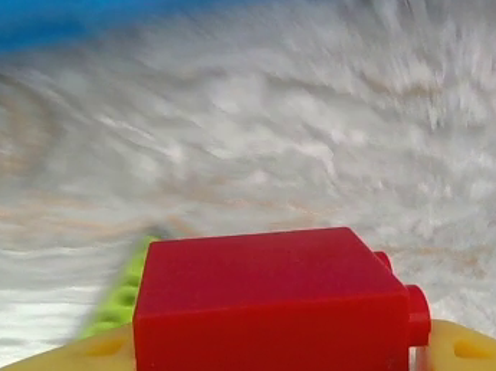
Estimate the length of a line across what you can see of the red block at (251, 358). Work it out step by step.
Real size ≈ 3.8 cm
Endpoints: (137, 358), (409, 358)
Size in pixels = 409 - 137 = 272 px
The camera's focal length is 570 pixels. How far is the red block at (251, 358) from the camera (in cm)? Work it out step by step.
Distance from the camera = focal length · real size / size in pixels = 570 · 3.8 / 272 = 8.0 cm
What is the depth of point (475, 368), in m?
0.07
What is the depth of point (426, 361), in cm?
7.6
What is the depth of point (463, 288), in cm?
25.1
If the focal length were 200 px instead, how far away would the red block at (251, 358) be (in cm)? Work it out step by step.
Distance from the camera = focal length · real size / size in pixels = 200 · 3.8 / 272 = 2.8 cm
